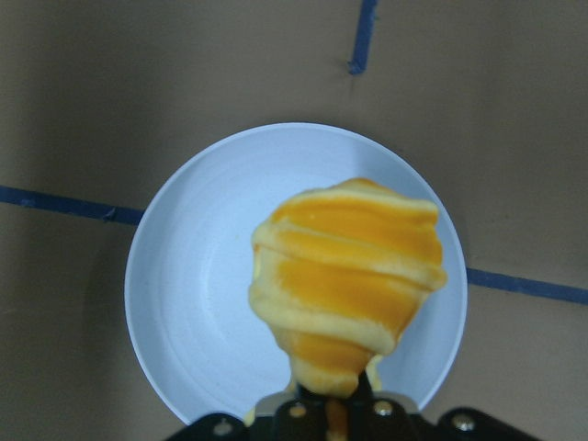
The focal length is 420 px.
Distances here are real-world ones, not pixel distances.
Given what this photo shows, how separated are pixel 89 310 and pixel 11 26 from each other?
0.18 meters

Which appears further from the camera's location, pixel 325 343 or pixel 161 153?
pixel 161 153

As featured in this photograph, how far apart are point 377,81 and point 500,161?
96 millimetres

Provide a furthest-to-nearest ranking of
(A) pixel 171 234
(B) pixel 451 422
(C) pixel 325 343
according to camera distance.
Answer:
(A) pixel 171 234 > (C) pixel 325 343 > (B) pixel 451 422

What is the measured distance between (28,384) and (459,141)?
12.52 inches

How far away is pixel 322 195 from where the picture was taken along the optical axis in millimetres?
147

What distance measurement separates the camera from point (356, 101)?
272mm

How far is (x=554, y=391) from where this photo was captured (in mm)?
283

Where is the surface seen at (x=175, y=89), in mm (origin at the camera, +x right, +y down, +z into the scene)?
(-78, -81, 268)

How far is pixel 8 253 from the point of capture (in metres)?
0.27

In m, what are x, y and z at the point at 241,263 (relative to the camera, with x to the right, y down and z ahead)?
(-0.037, 0.029, 0.269)

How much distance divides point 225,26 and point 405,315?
0.22 m

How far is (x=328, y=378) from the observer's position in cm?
12.8

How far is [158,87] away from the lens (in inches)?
10.51

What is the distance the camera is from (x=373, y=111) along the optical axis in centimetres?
27.3

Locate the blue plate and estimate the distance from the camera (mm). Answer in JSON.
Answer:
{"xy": [194, 277], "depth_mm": 267}

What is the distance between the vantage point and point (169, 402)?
0.25 m
